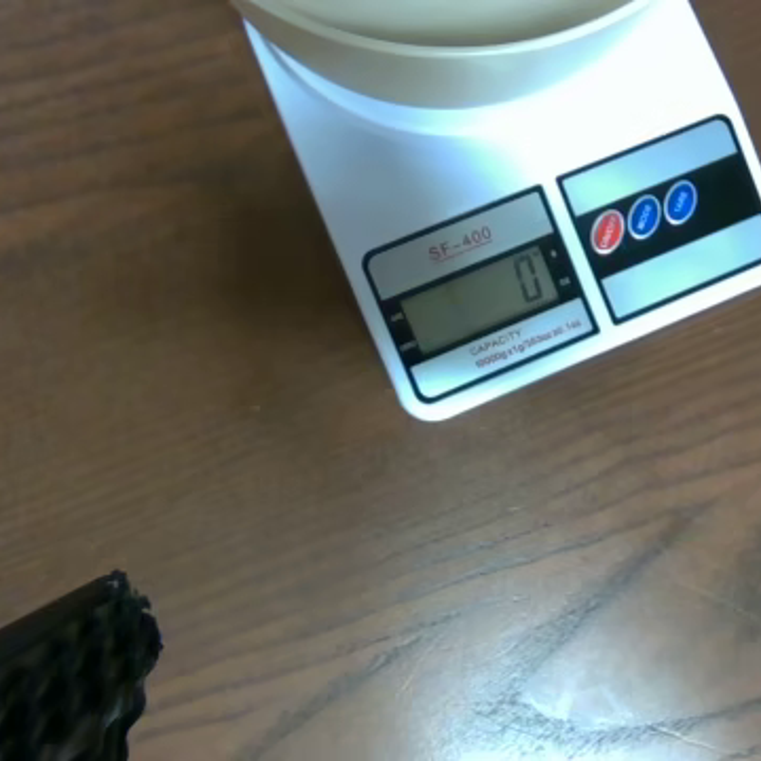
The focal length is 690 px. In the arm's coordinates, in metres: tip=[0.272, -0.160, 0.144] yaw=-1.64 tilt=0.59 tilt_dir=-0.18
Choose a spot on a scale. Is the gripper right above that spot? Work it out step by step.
Scale: pixel (554, 218)
Spot straight below the gripper: (433, 531)
Error right in the picture ≈ 0.040 m
Error up in the picture ≈ 0.108 m
Picture right, in the arm's axes = (cos(yaw), sin(yaw)) = (cos(-1.64), sin(-1.64)) = (-0.069, -0.998)
Picture up, in the arm's axes = (-sin(yaw), cos(yaw)) = (0.998, -0.069)
Move = error right × picture right + error up × picture up = 0.040 × (-0.069, -0.998) + 0.108 × (0.998, -0.069) = (0.105, -0.047) m
New position = tip + move = (0.272, -0.160) + (0.105, -0.047) = (0.377, -0.207) m
Distance to move = √(0.105² + (-0.047)²) = 0.115 m
Lined up (within 0.02 m)? 0.115 ≥ 0.02, so no
